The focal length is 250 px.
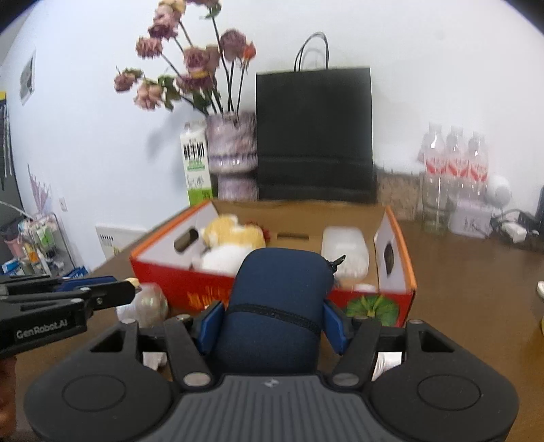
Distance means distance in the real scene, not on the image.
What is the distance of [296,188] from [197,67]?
349 millimetres

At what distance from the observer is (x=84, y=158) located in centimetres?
93.6

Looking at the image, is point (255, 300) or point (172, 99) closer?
point (255, 300)

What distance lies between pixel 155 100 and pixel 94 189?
2.667 feet

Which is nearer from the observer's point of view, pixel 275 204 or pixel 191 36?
pixel 275 204

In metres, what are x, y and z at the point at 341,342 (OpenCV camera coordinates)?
(0.027, 0.039, 0.093)

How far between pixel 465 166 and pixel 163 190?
94.4 centimetres

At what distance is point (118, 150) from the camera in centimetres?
84.0

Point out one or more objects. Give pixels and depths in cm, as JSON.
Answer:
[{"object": "shiny bag", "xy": [151, 304], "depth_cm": 25.6}, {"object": "white case", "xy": [345, 250], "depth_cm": 33.4}, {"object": "table", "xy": [476, 289], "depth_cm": 28.6}]

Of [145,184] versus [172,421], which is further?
[145,184]

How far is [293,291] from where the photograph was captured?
13.9cm

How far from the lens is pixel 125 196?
93.6cm

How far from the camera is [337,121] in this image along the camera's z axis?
0.462 metres

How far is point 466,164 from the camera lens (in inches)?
17.69

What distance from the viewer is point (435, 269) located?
344 mm

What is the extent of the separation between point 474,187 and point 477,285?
0.306 meters

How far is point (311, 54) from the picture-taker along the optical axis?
496mm

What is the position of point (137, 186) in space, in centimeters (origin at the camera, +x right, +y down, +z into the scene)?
(-53.6, -23.4, 88.6)
